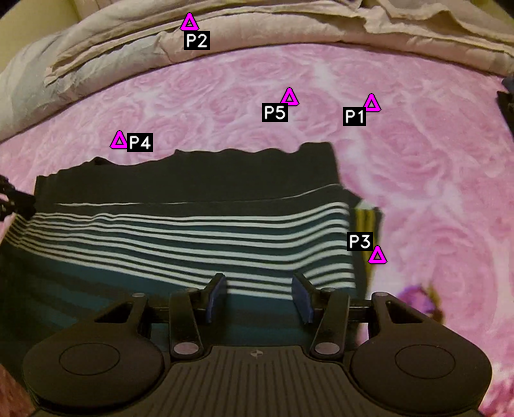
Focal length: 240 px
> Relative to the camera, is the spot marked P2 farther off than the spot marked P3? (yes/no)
Yes.
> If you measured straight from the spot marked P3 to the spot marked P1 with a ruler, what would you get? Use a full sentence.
The spot marked P3 and the spot marked P1 are 22.0 centimeters apart.
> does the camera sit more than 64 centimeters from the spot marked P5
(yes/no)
No.
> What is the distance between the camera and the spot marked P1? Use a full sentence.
Seen from the camera, the spot marked P1 lies at a depth of 26.7 centimeters.
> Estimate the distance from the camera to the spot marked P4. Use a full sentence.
Seen from the camera, the spot marked P4 lies at a depth of 29.3 centimeters.
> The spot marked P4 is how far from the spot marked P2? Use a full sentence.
The distance from the spot marked P2 to the spot marked P4 is 31.9 centimeters.
